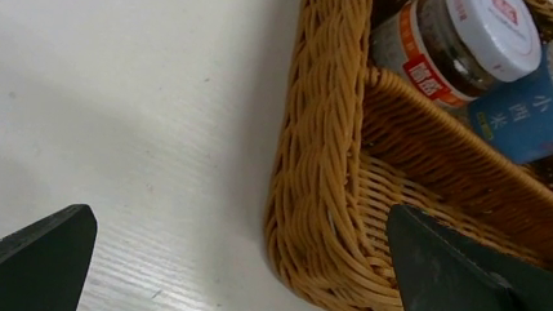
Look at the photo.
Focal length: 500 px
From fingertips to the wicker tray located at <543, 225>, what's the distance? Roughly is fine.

about 26 cm

